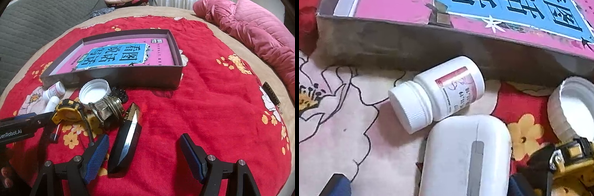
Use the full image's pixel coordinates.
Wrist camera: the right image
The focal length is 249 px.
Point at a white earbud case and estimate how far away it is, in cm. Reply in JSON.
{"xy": [465, 172], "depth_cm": 10.9}
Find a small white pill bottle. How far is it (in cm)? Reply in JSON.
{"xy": [437, 93], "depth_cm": 12.0}
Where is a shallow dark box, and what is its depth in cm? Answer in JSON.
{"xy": [367, 39], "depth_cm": 13.1}
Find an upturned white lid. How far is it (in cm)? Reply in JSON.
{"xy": [581, 110], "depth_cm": 15.0}
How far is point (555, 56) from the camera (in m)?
0.14
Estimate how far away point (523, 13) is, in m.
0.20
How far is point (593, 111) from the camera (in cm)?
15.1
